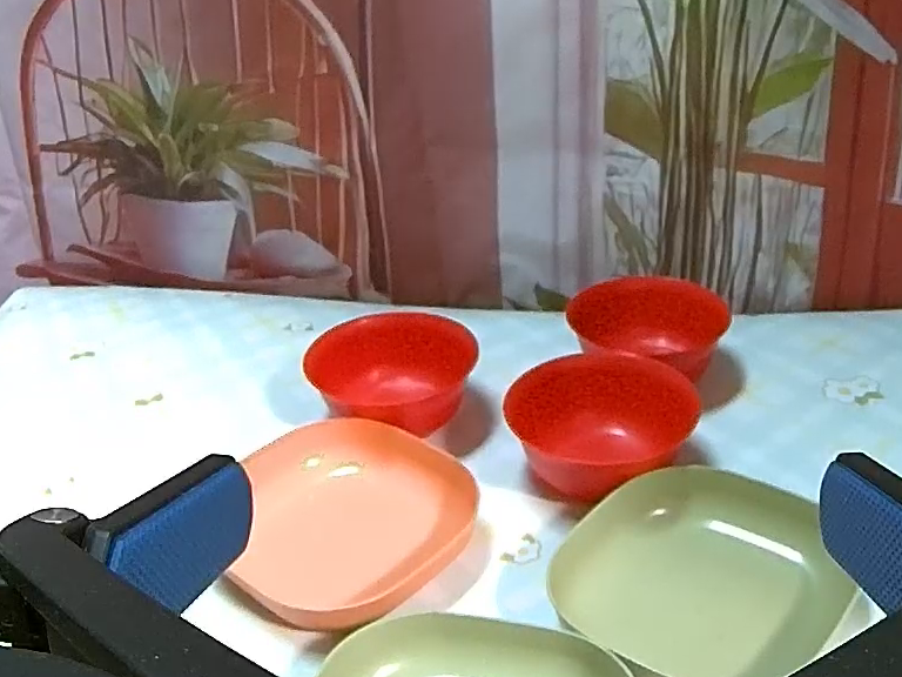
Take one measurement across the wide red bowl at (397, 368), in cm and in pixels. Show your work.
Physical size ≈ 11.2 cm
Edges: (309, 345), (464, 384)
Size in pixels = √((464 − 309)² + (384 − 345)²) = 160 px
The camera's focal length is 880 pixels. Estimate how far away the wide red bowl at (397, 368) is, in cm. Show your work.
Distance from the camera = focal length × physical size / size in pixels = 880 × 11.2 / 160 = 61.6 cm
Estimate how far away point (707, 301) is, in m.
0.643
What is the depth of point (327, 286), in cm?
85.6
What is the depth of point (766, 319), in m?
0.727
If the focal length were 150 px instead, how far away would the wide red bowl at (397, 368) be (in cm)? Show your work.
Distance from the camera = focal length × physical size / size in pixels = 150 × 11.2 / 160 = 10.5 cm
